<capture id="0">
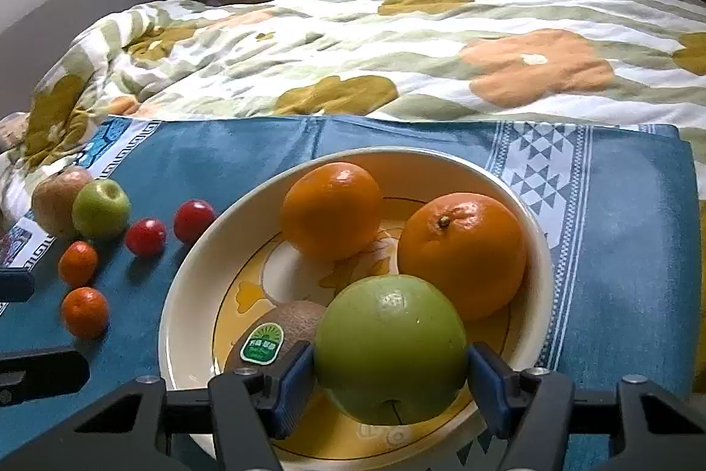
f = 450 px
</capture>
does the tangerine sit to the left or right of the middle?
right
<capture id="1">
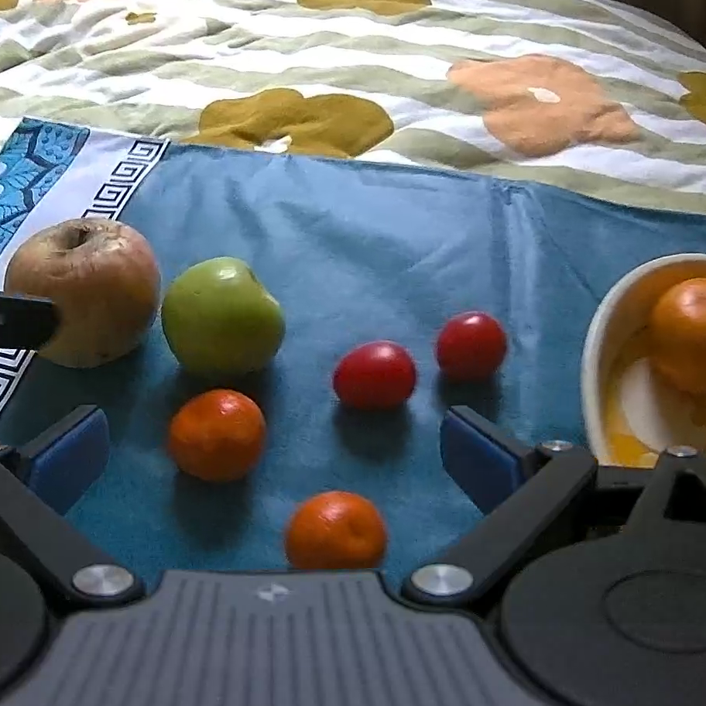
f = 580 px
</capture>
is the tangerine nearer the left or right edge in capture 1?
left
